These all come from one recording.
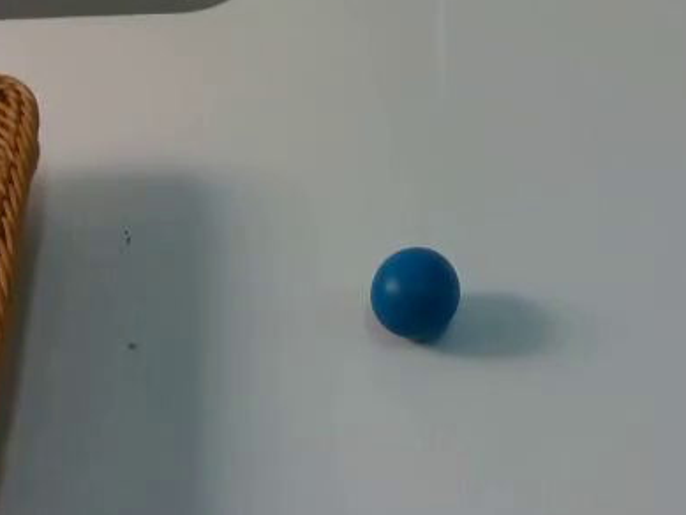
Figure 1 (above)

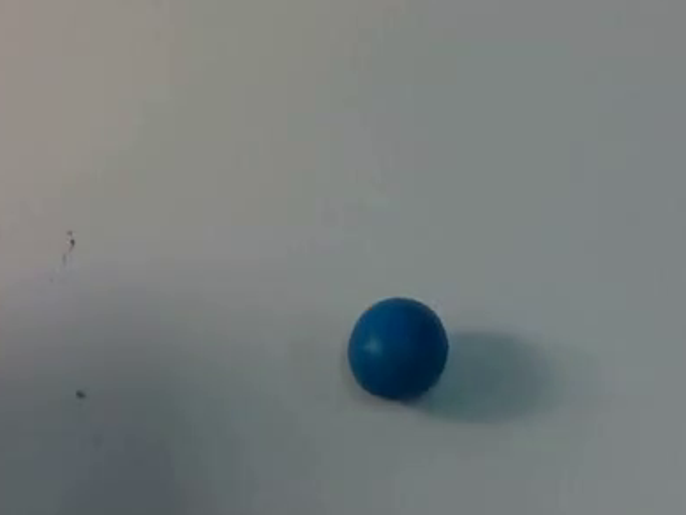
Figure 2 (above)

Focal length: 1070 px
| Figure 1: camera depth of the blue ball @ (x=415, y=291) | 0.502 metres |
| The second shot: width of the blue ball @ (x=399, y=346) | 0.042 metres |
